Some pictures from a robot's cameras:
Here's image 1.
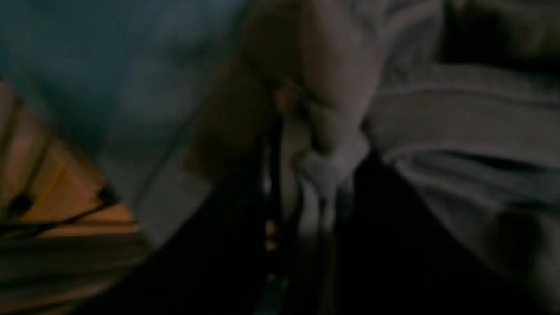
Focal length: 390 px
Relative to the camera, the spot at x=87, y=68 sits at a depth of three hundred seven millimetres.
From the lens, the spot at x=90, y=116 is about three hundred millimetres away.
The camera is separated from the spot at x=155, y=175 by two hundred seventy-three millimetres.
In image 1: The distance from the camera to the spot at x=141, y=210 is two hundred seventy-five millimetres.
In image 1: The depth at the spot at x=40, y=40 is three hundred twenty-nine millimetres.
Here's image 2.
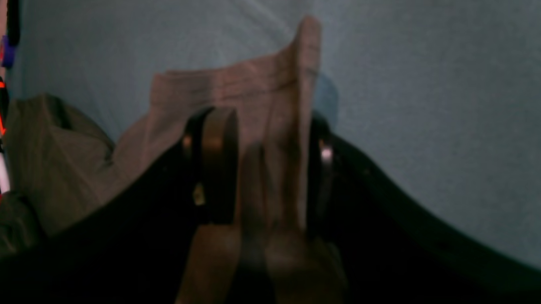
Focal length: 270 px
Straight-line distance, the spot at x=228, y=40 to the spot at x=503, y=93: one hundred fifteen millimetres.
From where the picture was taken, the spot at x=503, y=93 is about seventy-two millimetres away.
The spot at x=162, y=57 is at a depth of one hundred sixty-nine millimetres.
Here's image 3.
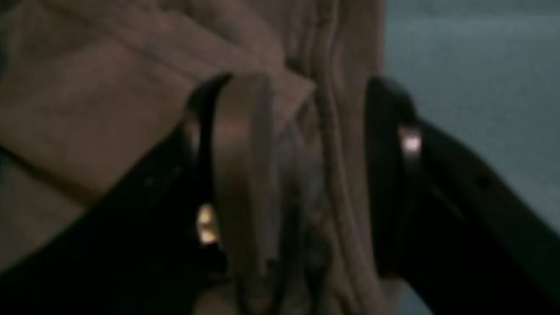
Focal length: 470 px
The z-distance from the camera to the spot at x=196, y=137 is eighty-eight millimetres.
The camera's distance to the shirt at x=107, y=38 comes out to one hundred sixty millimetres.
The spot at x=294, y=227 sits one hundred forty-four millimetres from the camera.
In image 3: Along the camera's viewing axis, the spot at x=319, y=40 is one hundred fifty-one millimetres out.
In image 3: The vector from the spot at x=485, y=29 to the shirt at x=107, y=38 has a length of one hundred twenty-seven millimetres.
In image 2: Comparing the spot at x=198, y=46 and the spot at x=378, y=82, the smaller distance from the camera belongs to the spot at x=378, y=82.
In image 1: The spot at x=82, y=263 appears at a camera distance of three hundred four millimetres.
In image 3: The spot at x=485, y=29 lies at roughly one hundred fifty-three millimetres from the camera.
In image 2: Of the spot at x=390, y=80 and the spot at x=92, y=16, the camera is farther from the spot at x=92, y=16.
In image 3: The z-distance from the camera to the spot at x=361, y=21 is one hundred fifty millimetres.
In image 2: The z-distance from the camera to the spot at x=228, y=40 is one hundred thirty-nine millimetres.
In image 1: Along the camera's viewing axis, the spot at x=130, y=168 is two hundred eighty-two millimetres out.
